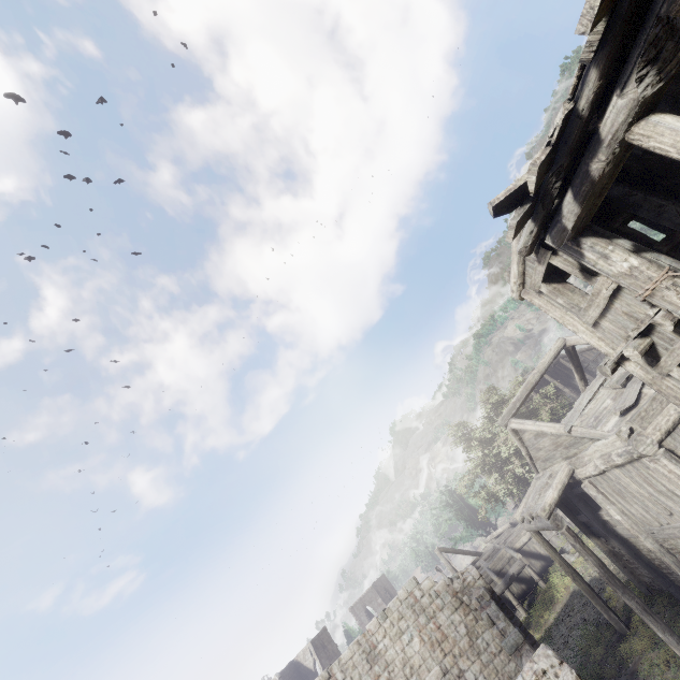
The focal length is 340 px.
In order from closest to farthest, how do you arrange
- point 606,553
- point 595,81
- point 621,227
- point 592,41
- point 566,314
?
point 592,41, point 595,81, point 566,314, point 621,227, point 606,553

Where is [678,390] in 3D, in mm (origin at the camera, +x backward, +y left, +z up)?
(-6751, -6682, -989)

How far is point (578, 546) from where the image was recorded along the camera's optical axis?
12580 mm

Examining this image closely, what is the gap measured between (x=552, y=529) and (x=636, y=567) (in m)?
5.47

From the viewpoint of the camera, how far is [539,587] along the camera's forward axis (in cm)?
2560

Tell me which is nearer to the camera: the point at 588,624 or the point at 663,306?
the point at 663,306

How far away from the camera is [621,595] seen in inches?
464

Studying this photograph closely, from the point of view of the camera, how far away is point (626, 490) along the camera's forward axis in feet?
37.7

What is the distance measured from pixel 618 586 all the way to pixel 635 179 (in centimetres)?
1324

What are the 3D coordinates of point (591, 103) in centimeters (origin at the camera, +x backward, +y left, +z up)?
(-457, -337, 316)

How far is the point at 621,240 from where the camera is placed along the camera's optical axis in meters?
6.16

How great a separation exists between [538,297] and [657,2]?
5.48 m

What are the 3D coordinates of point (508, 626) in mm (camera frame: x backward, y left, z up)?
(-13237, -6521, -11031)

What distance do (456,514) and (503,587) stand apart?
1671cm

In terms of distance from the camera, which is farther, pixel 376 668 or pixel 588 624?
pixel 588 624

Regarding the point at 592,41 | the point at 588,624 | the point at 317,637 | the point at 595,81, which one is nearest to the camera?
the point at 592,41

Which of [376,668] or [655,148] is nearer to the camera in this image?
[655,148]

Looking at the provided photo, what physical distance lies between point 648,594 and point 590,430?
1030 cm

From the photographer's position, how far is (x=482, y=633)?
1532 cm

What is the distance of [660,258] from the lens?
5844mm

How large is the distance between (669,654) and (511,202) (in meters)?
16.5

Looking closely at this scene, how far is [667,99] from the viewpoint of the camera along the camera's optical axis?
5.72 meters

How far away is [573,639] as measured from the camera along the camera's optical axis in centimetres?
1660
